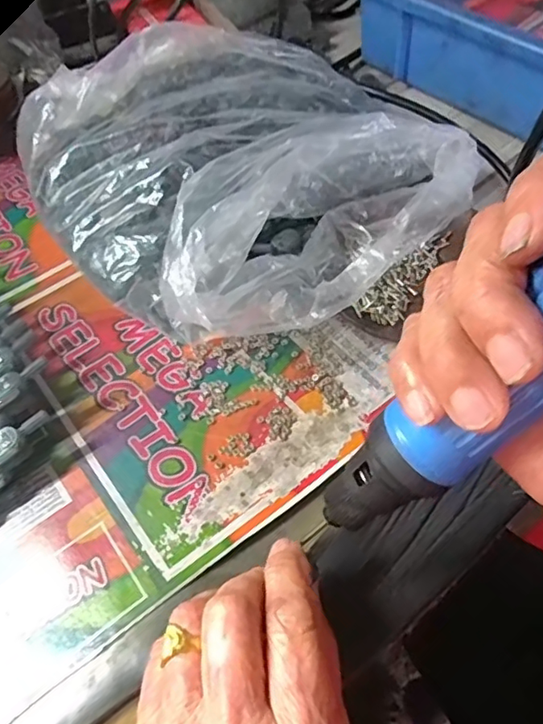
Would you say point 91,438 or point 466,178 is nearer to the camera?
point 91,438

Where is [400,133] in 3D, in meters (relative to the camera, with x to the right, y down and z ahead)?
(0.087, -0.154, 0.381)

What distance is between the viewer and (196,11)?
58.8 centimetres

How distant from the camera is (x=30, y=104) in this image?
38.0 cm

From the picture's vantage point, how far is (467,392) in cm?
15.1

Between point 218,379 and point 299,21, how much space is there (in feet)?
1.310

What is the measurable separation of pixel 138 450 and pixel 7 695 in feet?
0.404

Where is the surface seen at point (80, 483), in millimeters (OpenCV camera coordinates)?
(-102, 65, 297)

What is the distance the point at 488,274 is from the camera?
0.146m

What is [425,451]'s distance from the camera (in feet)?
0.572

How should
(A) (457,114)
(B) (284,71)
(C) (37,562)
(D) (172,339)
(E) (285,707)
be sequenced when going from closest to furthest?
1. (E) (285,707)
2. (C) (37,562)
3. (D) (172,339)
4. (B) (284,71)
5. (A) (457,114)

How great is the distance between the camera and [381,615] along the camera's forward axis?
0.244 metres

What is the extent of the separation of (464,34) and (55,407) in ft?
1.267

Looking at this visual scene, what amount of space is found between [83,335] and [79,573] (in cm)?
15.2

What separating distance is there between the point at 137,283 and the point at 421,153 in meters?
0.213

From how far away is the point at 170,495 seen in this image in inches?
11.32

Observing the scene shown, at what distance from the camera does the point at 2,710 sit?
234 millimetres

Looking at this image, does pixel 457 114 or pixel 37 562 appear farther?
pixel 457 114

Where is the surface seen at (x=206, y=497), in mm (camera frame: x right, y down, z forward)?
(-33, 70, 285)

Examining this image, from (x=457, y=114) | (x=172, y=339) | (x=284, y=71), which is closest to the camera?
(x=172, y=339)

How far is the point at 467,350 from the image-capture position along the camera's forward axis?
0.152 meters

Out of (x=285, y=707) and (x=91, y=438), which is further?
(x=91, y=438)

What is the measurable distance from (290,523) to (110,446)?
0.109 m
